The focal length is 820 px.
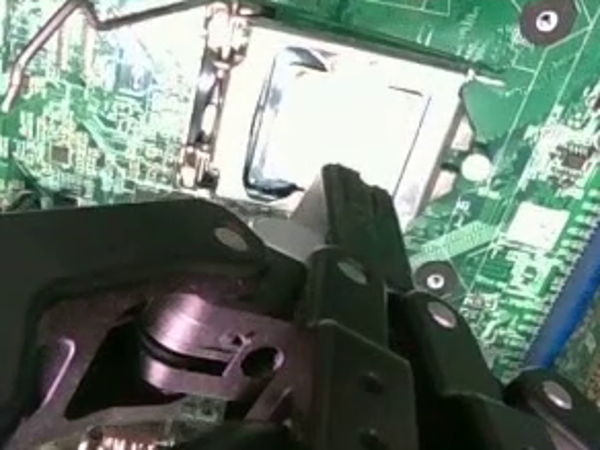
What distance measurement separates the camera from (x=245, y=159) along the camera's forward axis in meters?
0.20

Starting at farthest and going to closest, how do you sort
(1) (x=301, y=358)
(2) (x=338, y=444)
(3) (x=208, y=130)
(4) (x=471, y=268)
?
(4) (x=471, y=268), (3) (x=208, y=130), (1) (x=301, y=358), (2) (x=338, y=444)

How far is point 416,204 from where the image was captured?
21.0 cm

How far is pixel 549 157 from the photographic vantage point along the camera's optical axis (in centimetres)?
20.6

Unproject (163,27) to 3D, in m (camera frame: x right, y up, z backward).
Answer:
(-0.032, 0.046, -0.193)

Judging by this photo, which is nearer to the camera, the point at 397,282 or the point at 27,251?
the point at 27,251

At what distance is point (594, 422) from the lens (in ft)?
0.39

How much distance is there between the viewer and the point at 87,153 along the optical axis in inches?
8.35

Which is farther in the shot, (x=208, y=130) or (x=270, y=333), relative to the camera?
(x=208, y=130)

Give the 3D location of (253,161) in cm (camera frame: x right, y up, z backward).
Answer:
(-1.2, 1.6, -20.5)

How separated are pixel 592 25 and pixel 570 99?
1.8 cm

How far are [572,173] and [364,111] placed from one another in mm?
57

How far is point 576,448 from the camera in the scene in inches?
4.35

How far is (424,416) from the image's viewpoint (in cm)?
10.8

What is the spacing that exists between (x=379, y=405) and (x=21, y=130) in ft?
0.50

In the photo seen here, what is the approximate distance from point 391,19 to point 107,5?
2.59 inches

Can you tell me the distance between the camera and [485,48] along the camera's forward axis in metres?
0.19

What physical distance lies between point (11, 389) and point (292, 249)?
67 millimetres

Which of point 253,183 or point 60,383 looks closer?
point 60,383

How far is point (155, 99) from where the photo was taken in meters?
0.20

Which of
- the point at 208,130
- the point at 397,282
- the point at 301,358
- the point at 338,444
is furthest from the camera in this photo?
the point at 208,130

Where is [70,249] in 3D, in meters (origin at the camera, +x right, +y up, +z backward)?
(-0.026, -0.003, -0.093)

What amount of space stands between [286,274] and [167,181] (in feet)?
0.33
